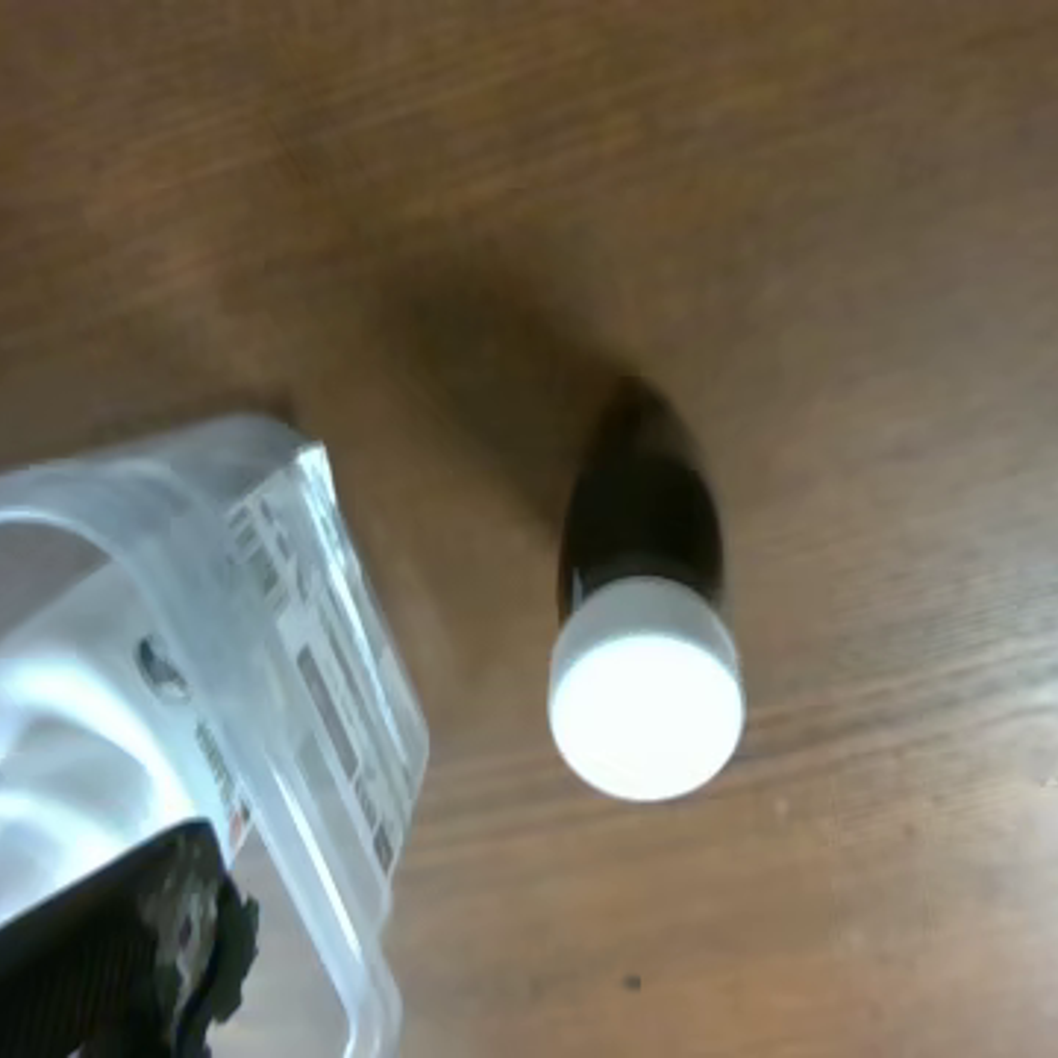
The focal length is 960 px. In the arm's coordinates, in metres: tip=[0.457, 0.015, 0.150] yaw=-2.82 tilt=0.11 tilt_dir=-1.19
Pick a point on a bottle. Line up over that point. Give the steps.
Bottle: pixel (645, 662)
Spot straight below the gripper: (635, 661)
Gap right in the picture: about 0.002 m
Gap up in the picture: about -0.001 m
Picture right, in the arm's axes = (cos(yaw), sin(yaw)) = (cos(-2.82), sin(-2.82)) = (-0.949, -0.316)
Picture up, in the arm's axes = (-sin(yaw), cos(yaw)) = (0.316, -0.949)
Move = gap right * picture right + gap up * picture up = 0.002 * (-0.949, -0.316) + (-0.001) * (0.316, -0.949) = (-0.002, 0.000) m
Goal = tip + move = (0.457, 0.015) + (-0.002, 0.000) = (0.455, 0.015) m
Distance to move = sqrt((-0.002)^2 + 0.000^2) = 0.002 m
Already lined up (within 0.02 m)? 0.002 < 0.02, so yes
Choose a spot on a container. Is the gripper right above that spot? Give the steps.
Container: pixel (48, 659)
Spot straight below the gripper: (635, 661)
Gap right in the picture: about -0.099 m
Gap up in the picture: about -0.010 m
Picture right, in the arm's axes = (cos(yaw), sin(yaw)) = (cos(-2.82), sin(-2.82)) = (-0.949, -0.316)
Picture up, in the arm's axes = (-sin(yaw), cos(yaw)) = (0.316, -0.949)
Move = gap right * picture right + gap up * picture up = -0.099 * (-0.949, -0.316) + (-0.010) * (0.316, -0.949) = (0.091, 0.041) m
Goal = tip + move = (0.457, 0.015) + (0.091, 0.041) = (0.548, 0.056) m
Distance to move = sqrt(0.091^2 + 0.041^2) = 0.100 m
Lined up (within 0.02 m)? 0.100 >= 0.02, so no
